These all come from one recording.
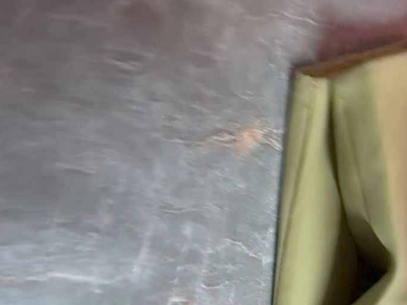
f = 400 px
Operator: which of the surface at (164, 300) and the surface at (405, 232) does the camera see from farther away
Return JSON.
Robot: {"result": "surface at (405, 232)"}
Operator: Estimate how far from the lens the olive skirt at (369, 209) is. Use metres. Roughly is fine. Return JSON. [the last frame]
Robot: {"result_m": 0.21}
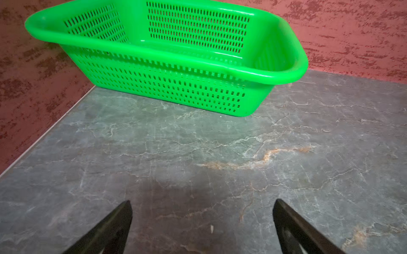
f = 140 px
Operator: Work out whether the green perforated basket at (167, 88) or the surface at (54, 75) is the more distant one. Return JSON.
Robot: {"result": "surface at (54, 75)"}
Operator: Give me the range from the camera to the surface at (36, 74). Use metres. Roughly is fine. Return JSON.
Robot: {"result_m": 0.23}
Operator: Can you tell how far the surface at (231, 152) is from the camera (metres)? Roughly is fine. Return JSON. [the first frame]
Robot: {"result_m": 0.18}
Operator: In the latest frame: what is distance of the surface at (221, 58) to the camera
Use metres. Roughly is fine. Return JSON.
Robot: {"result_m": 0.36}
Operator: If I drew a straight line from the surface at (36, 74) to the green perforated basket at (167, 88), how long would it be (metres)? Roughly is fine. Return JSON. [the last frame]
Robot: {"result_m": 0.21}
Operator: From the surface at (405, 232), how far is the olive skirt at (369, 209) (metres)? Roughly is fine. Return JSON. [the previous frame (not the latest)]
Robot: {"result_m": 0.02}
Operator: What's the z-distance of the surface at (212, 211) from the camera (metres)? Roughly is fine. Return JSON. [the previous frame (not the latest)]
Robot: {"result_m": 0.18}
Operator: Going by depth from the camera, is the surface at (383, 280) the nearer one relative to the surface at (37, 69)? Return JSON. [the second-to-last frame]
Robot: {"result": false}
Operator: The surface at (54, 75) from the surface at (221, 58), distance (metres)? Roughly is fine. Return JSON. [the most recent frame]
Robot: {"result_m": 0.33}
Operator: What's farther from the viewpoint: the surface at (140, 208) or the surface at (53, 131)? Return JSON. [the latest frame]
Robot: {"result": "surface at (53, 131)"}
